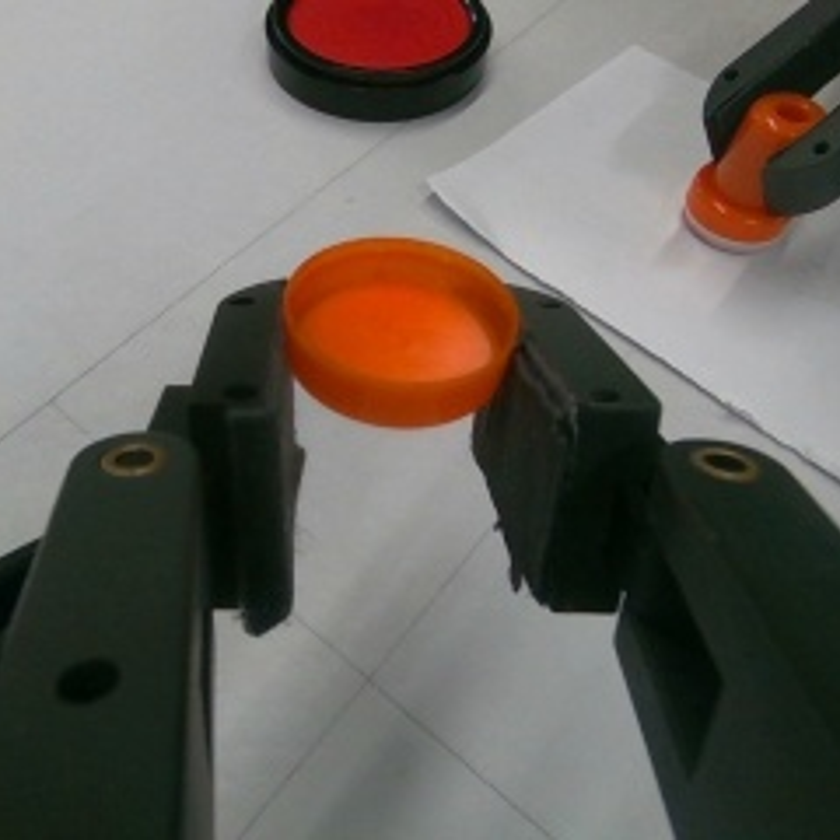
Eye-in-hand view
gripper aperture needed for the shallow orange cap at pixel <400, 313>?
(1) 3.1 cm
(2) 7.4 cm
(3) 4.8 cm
1
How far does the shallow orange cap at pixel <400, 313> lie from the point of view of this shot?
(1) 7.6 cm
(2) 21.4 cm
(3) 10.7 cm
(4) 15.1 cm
3
